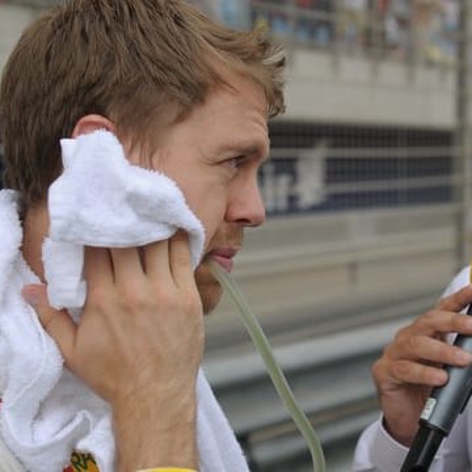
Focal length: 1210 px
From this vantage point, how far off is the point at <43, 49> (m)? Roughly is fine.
approximately 0.78 m
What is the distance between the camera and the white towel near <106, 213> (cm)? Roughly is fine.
approximately 73 cm
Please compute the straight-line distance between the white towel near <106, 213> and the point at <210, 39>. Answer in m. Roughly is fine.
approximately 0.15 m
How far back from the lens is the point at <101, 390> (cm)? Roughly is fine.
approximately 75 cm
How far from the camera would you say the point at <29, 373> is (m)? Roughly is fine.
approximately 0.74 m
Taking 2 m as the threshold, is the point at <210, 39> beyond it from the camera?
no
